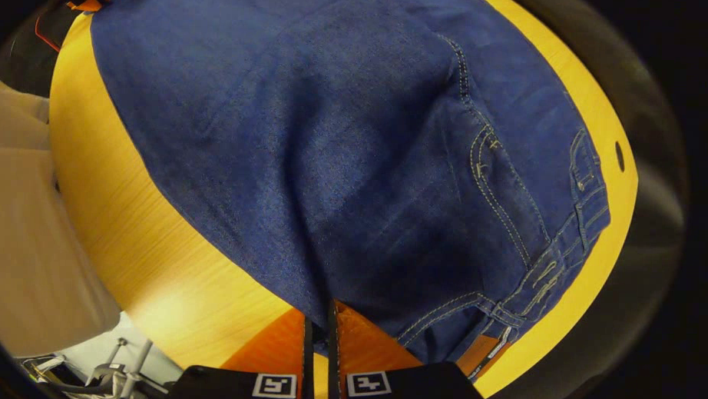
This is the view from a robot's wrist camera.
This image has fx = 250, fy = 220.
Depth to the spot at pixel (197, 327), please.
About 0.133 metres
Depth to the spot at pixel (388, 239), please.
About 0.136 metres
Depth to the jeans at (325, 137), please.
About 0.128 metres
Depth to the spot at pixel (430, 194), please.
About 0.138 metres
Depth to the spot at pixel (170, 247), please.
About 0.125 metres
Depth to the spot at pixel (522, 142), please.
About 0.145 metres
